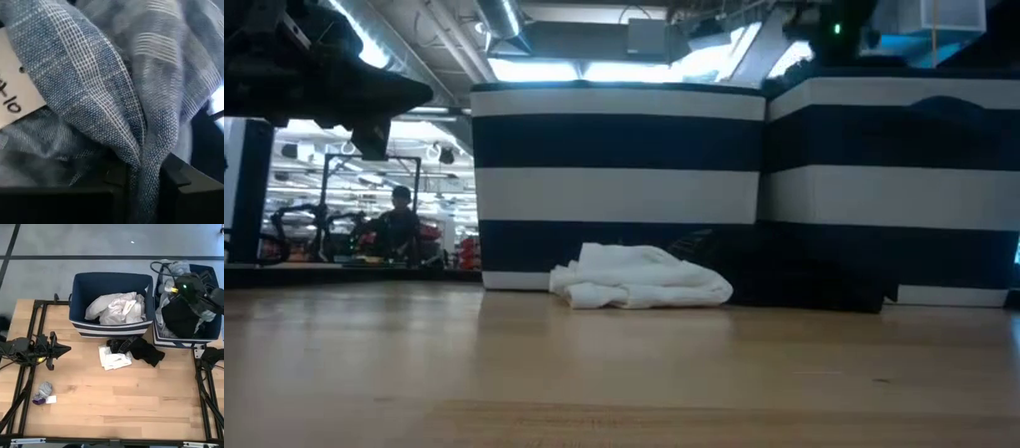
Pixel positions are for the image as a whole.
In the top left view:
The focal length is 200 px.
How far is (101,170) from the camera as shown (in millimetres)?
66

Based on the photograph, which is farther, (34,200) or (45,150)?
(45,150)

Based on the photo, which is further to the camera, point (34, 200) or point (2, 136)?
point (2, 136)

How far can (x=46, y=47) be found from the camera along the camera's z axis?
0.248 feet

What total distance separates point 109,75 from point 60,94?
0.020 meters

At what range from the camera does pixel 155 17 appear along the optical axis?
3.35 inches

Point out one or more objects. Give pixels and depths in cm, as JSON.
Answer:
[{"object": "plaid shirt", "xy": [123, 81], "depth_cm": 8.0}]

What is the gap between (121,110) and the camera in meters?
0.079

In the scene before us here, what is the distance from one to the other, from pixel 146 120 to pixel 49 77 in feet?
0.136

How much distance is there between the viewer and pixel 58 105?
0.258ft

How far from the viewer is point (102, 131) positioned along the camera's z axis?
76mm

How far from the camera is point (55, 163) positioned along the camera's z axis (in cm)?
10.0

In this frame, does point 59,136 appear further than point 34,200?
Yes

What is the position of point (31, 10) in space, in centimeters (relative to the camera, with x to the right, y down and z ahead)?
(-3.0, -3.7, 7.4)

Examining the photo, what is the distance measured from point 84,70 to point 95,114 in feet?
0.056

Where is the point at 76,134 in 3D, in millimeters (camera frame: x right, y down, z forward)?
(-16, 10, 91)

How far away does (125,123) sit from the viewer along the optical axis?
0.078 metres

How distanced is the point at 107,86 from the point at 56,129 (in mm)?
34
